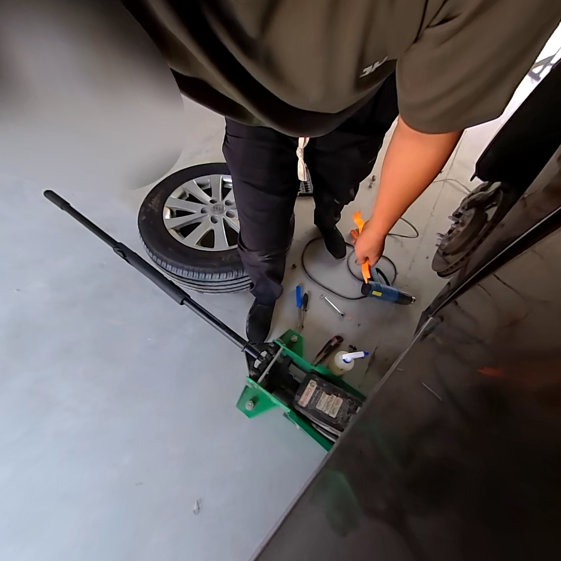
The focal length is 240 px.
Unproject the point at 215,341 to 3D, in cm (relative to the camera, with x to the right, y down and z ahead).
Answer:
(-27.6, 26.1, 102.9)

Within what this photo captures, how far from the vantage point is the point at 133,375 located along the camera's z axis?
0.988 metres

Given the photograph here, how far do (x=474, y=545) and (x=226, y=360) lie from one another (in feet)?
2.871

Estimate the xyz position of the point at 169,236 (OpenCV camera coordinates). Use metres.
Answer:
(-0.469, -0.187, 1.017)

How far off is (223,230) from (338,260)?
61.9cm

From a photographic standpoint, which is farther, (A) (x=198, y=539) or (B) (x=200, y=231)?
(B) (x=200, y=231)

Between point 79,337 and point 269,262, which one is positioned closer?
point 269,262

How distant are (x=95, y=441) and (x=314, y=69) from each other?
1214 millimetres

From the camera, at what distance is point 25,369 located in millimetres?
959

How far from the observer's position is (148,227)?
102.4 cm

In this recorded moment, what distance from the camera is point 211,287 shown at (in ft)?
3.410

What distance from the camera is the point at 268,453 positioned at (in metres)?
0.855

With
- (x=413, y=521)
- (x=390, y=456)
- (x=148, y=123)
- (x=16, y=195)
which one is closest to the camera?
(x=413, y=521)

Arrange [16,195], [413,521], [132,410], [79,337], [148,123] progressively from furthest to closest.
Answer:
[148,123], [16,195], [79,337], [132,410], [413,521]

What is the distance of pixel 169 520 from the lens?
73.8cm

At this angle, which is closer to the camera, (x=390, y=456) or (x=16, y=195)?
(x=390, y=456)

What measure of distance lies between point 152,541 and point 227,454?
0.284m

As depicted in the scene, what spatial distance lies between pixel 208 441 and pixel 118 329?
624 mm

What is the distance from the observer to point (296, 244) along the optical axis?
4.326ft

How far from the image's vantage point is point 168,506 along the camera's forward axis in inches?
29.85

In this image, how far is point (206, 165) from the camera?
126.6 centimetres

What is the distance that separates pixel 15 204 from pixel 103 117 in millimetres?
772

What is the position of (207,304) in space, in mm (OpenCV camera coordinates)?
(-325, 104, 1070)
